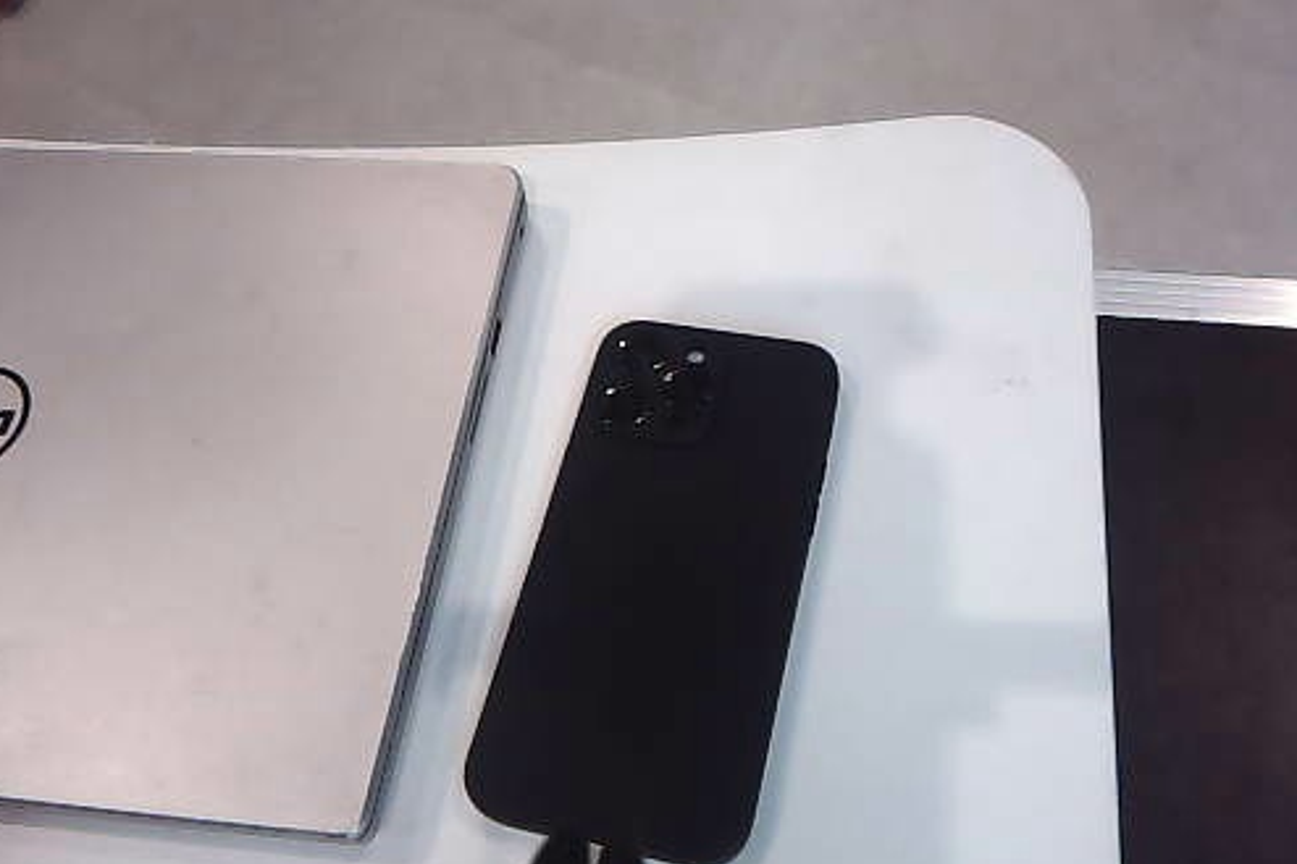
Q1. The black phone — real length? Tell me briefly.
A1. The span of the black phone along its longest direction is 16.1 centimetres.

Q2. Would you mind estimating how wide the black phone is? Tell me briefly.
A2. The breadth of the black phone is about 7.9 centimetres.

